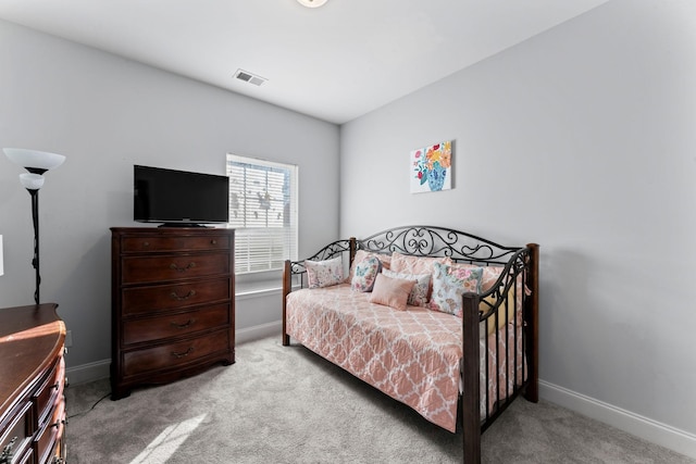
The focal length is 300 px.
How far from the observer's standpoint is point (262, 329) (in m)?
3.25

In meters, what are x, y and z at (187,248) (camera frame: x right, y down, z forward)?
(-1.27, 0.13, 2.34)

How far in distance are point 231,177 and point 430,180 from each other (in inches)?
80.7

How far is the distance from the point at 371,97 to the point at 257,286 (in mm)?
2436

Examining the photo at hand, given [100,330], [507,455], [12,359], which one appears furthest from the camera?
[100,330]

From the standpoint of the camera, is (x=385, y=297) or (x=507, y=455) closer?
(x=507, y=455)

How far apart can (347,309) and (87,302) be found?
80.7 inches

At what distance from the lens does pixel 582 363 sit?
1963mm

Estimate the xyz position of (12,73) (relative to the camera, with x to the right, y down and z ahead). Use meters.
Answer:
(-2.34, -1.11, 2.06)

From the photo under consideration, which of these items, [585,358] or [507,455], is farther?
[585,358]

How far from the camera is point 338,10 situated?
1.92 meters

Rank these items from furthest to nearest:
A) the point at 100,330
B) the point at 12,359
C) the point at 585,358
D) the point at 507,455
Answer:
the point at 100,330, the point at 585,358, the point at 507,455, the point at 12,359

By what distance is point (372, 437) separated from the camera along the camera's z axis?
5.57 feet

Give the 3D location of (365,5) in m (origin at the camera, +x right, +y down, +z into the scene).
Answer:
(0.11, -1.44, 1.88)

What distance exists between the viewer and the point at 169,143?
2688 mm

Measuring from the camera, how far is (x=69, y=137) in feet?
7.38

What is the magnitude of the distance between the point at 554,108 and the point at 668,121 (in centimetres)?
60

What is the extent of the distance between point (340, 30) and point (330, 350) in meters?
2.39

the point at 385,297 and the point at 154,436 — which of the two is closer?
the point at 154,436

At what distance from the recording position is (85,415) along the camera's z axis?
187 cm

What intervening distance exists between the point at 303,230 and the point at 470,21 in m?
2.59

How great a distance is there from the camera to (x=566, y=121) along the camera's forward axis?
2.03m

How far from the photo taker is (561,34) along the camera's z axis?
2045mm
